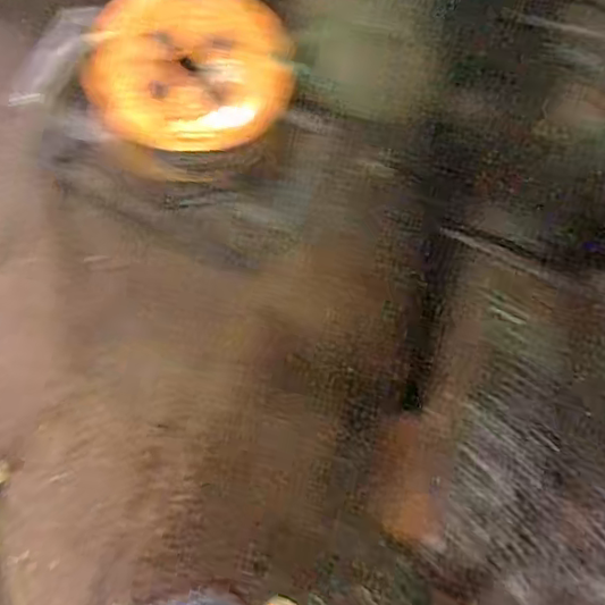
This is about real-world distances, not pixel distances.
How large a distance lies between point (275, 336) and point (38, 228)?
1.831 ft

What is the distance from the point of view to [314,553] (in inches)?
56.03

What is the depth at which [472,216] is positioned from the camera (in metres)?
1.298

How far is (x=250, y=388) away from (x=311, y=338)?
0.163 metres

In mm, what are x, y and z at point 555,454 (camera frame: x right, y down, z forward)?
(361, 215, 1116)

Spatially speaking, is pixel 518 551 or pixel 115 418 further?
pixel 115 418

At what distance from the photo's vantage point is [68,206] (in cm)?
144.9

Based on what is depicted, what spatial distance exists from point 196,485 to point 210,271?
1.423ft

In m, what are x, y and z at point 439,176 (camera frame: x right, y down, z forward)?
(0.253, -0.244, 1.350)

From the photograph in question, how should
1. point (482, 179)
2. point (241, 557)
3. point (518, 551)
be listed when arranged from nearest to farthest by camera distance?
point (518, 551)
point (482, 179)
point (241, 557)

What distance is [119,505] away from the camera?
1422 mm

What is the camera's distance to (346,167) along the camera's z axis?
140.1cm

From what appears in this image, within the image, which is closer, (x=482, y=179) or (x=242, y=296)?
(x=482, y=179)

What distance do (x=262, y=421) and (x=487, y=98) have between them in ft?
2.489

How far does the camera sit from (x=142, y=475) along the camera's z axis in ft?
4.712

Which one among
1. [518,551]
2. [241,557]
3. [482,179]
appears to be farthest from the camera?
[241,557]

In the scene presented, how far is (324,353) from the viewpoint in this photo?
4.779 ft

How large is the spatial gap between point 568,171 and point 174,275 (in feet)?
2.572

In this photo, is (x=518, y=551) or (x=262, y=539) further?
(x=262, y=539)

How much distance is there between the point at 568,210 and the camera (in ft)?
3.833

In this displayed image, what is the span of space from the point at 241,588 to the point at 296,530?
0.153 metres

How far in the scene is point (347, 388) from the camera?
1.455m

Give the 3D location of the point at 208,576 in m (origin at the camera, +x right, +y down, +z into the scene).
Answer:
(-0.193, 0.526, 1.416)
